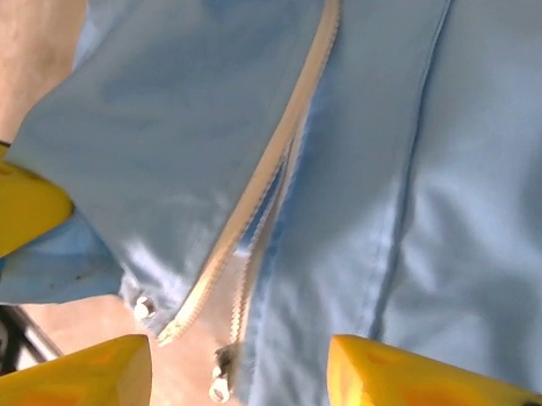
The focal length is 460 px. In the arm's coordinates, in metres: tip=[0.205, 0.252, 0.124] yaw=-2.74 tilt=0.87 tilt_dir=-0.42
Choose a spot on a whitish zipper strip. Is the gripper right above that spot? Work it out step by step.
Whitish zipper strip: at (315, 63)
Where the gripper would land: (402, 308)
Error right in the image ≈ -0.022 m
Error up in the image ≈ 0.095 m
Image right, in the arm's axes = (cos(yaw), sin(yaw)) = (cos(-2.74), sin(-2.74)) = (-0.920, -0.391)
Image up, in the arm's axes = (-sin(yaw), cos(yaw)) = (0.391, -0.920)
Move = error right × image right + error up × image up = -0.022 × (-0.920, -0.391) + 0.095 × (0.391, -0.920) = (0.057, -0.079) m
Target = tip + move = (0.205, 0.252) + (0.057, -0.079) = (0.262, 0.173) m
Distance to move = √(0.057² + (-0.079)²) = 0.097 m
Lined up (within 0.02 m)? 0.097 ≥ 0.02, so no
